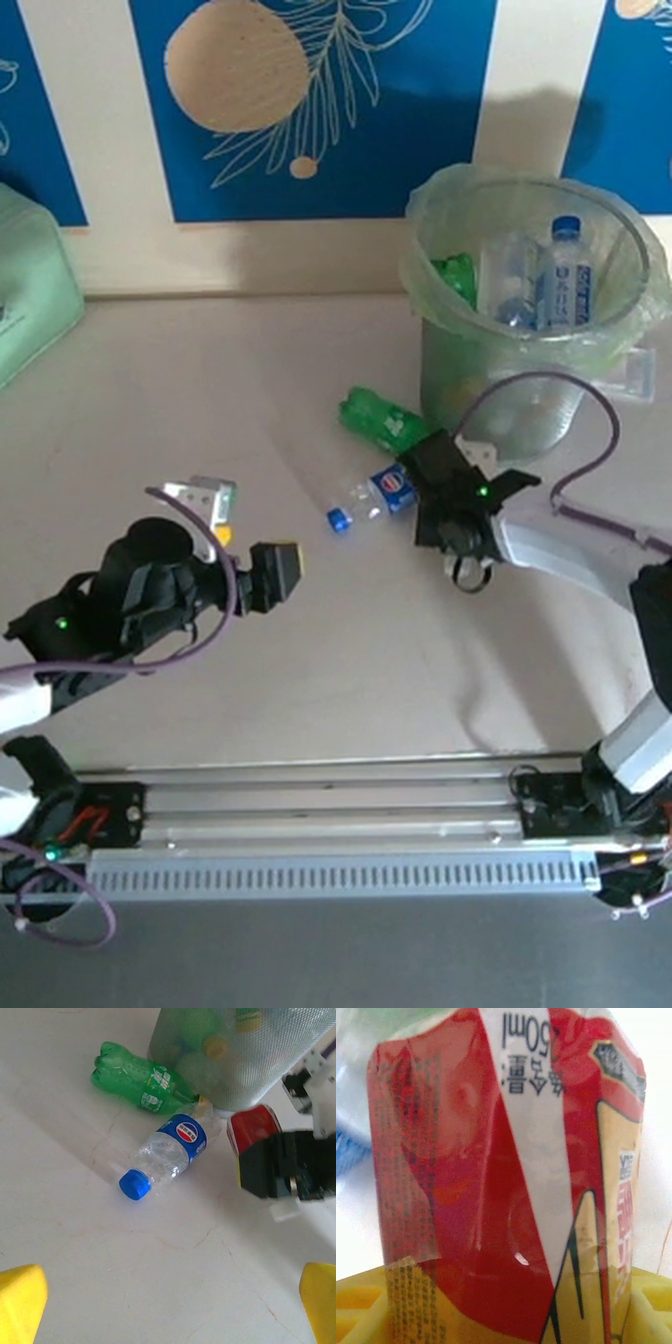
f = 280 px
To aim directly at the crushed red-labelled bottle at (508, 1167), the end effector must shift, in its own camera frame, up.
